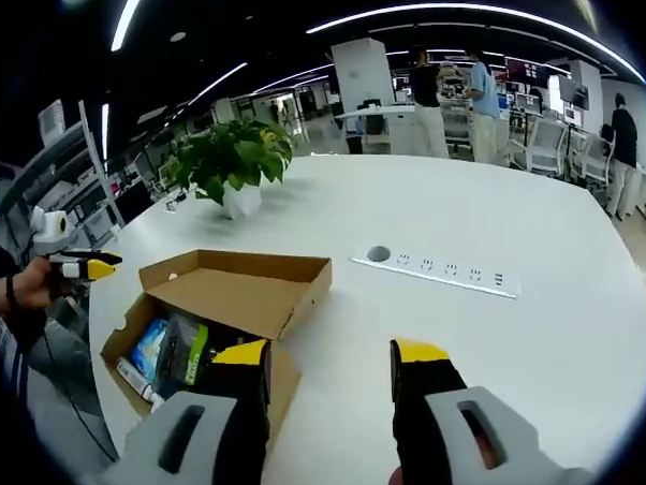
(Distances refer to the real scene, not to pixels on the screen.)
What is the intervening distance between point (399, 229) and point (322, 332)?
257 mm

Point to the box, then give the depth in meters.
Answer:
[217,312], 0.239 meters

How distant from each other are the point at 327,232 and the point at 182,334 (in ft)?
1.12

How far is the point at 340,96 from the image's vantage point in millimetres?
4676

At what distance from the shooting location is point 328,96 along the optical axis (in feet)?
16.07

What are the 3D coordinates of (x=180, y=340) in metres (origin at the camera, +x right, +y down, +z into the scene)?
(-0.174, 0.119, 0.216)

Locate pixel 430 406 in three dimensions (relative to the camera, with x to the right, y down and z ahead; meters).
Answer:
(0.033, 0.051, 0.050)

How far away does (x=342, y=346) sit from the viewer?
26.3 centimetres

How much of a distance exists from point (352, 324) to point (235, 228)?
0.45 metres

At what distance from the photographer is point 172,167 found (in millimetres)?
525

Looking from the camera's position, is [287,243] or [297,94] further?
[297,94]

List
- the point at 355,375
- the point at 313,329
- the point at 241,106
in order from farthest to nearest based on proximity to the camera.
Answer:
1. the point at 241,106
2. the point at 313,329
3. the point at 355,375

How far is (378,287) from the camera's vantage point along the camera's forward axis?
32.9 cm

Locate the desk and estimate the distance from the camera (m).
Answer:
(489, 343), 0.201 m

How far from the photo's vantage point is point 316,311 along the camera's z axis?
318 millimetres

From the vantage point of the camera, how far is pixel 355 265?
37.7 cm

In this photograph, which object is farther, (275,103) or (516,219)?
(275,103)

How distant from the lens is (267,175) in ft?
1.99

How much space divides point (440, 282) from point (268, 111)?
621.2 cm
